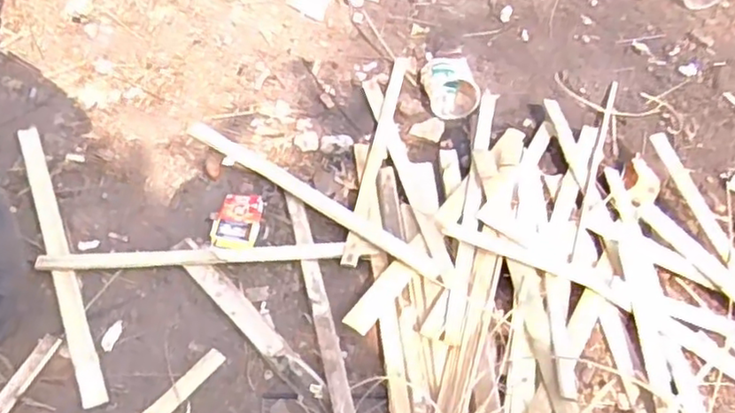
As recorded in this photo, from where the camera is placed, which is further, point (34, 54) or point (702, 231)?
point (34, 54)

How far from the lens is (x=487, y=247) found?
99.4 centimetres

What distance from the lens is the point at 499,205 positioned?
41.48 inches

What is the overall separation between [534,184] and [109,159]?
731 millimetres

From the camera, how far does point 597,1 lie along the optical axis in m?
1.551

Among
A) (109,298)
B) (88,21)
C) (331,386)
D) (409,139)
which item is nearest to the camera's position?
(331,386)

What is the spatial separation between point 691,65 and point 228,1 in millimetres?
1022

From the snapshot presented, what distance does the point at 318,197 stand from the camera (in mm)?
1071

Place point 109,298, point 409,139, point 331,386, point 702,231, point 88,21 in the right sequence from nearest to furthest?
point 331,386, point 109,298, point 702,231, point 409,139, point 88,21

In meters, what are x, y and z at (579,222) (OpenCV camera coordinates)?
(0.339, 0.025, 1.035)

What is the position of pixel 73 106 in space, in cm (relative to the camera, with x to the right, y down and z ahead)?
(-54.0, -18.3, 119.2)

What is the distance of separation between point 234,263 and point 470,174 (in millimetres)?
422

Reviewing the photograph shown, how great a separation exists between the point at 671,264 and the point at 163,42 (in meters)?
1.043

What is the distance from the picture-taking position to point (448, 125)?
4.028 ft

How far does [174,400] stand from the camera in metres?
0.854

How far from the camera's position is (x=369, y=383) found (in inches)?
33.87

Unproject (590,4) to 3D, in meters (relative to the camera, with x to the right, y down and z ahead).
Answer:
(0.529, -0.479, 1.540)

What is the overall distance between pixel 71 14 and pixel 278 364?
927 millimetres

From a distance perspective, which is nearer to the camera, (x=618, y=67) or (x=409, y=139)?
(x=409, y=139)

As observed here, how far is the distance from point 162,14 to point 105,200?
0.525 meters

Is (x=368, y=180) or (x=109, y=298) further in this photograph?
(x=368, y=180)

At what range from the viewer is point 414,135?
120.0 cm

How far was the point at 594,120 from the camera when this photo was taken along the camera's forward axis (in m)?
1.266
